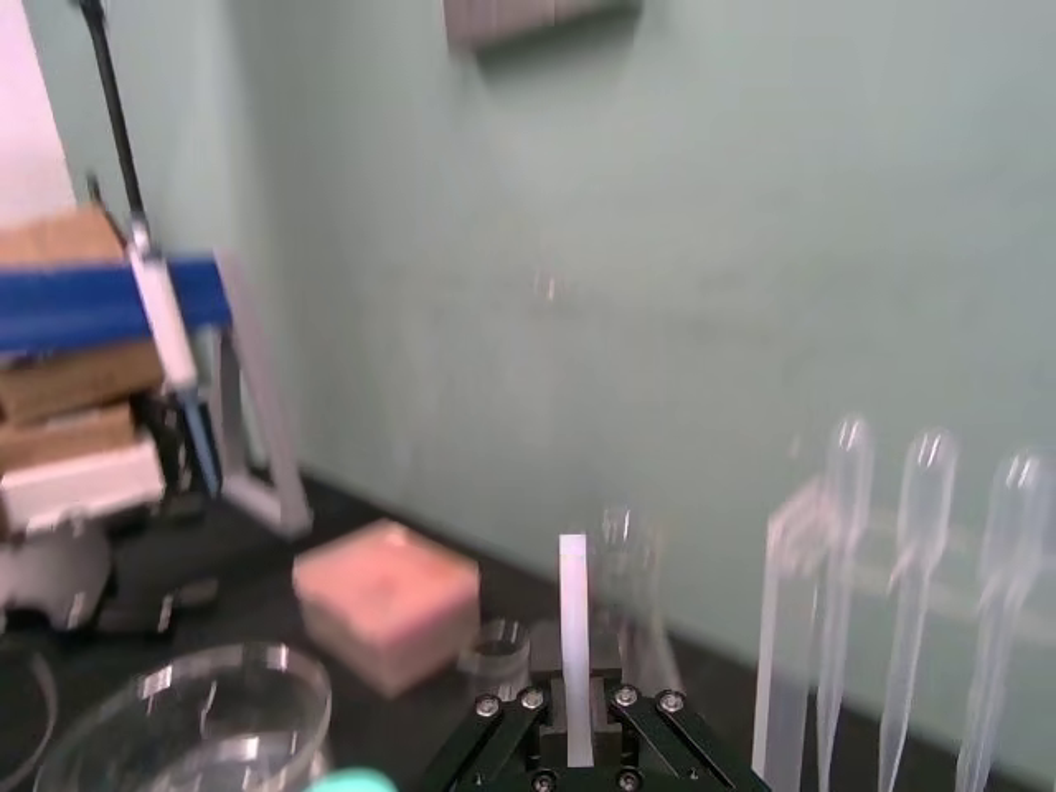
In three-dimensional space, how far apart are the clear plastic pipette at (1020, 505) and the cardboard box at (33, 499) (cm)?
179.7 cm
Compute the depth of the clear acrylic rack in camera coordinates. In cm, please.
22.3 cm
